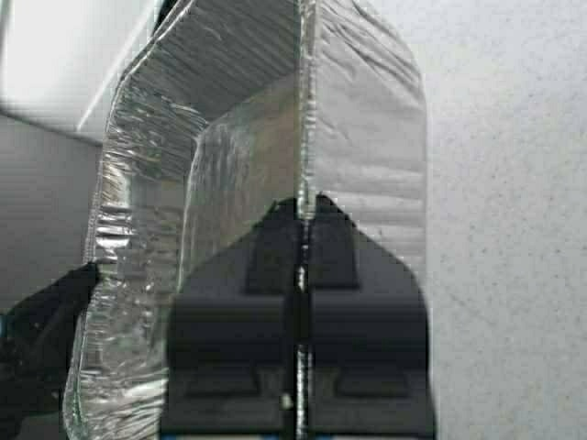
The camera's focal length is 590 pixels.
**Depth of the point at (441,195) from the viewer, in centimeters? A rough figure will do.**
Roughly 29cm.

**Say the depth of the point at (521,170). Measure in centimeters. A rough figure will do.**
Roughly 25cm.

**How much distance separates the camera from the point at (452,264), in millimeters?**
Roughly 270mm.

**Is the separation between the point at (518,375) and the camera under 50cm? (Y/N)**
Y.

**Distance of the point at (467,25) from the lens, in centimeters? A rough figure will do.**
Roughly 31cm.

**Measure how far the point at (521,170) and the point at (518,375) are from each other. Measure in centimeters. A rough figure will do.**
Roughly 8cm.

